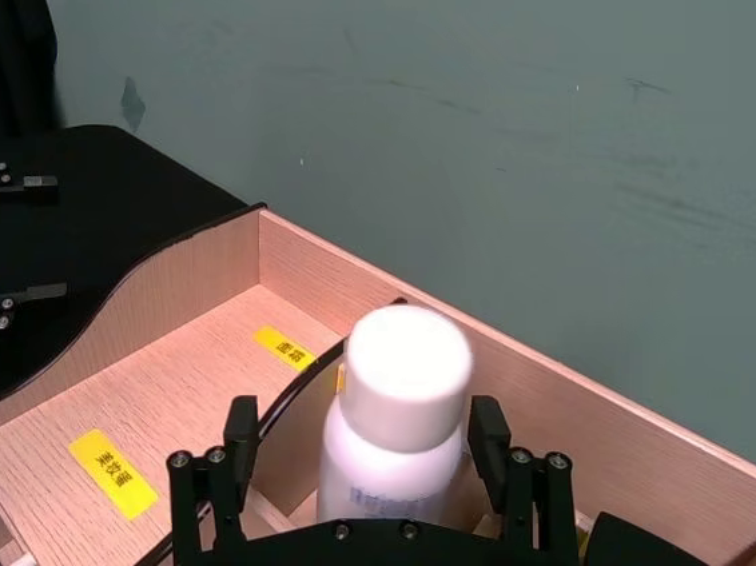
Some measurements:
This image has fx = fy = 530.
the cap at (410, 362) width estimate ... 3.3 cm
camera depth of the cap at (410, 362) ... 14.0 cm
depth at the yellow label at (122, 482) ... 21.7 cm
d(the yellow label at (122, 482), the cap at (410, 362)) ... 15.0 cm
